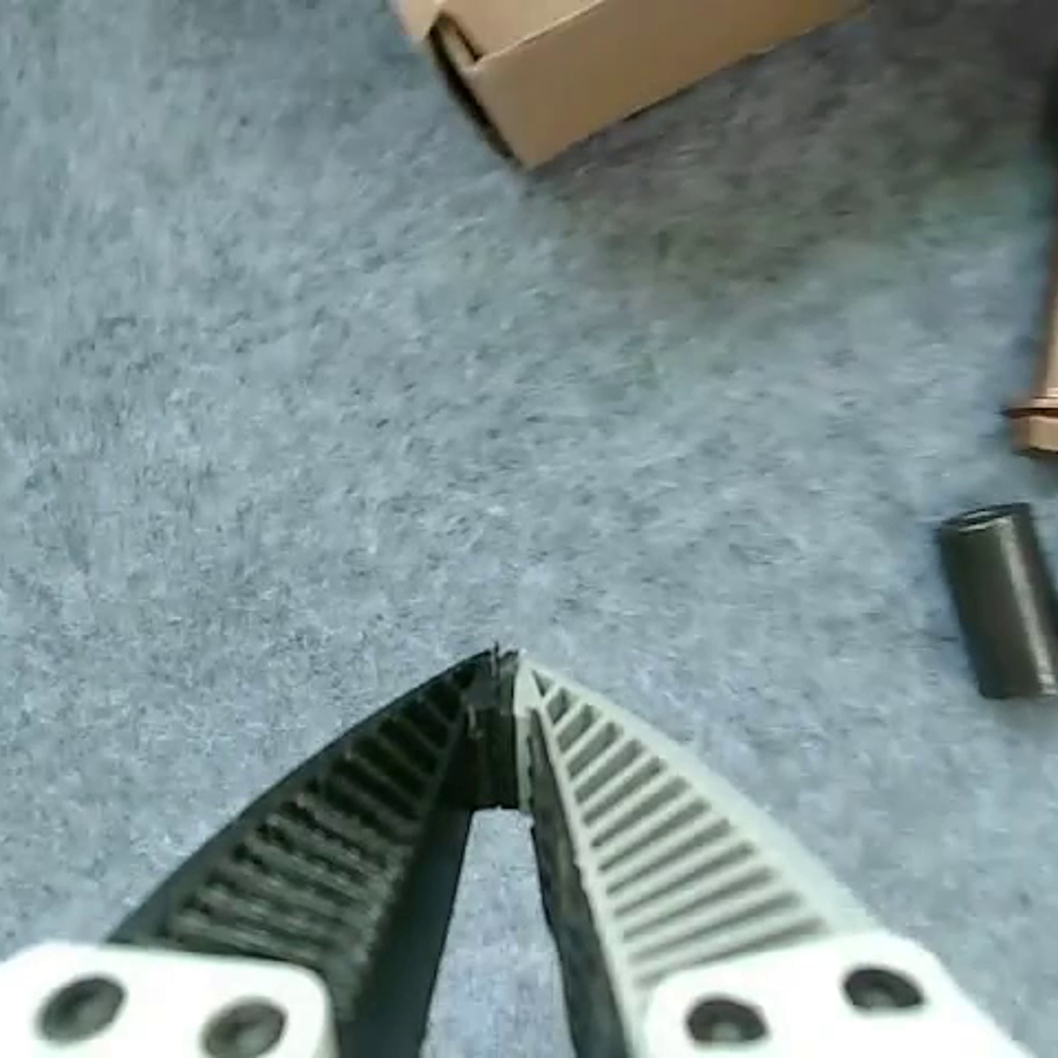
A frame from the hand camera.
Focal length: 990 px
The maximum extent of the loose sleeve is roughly 3.4cm.
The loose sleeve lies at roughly 17.9cm from the camera.
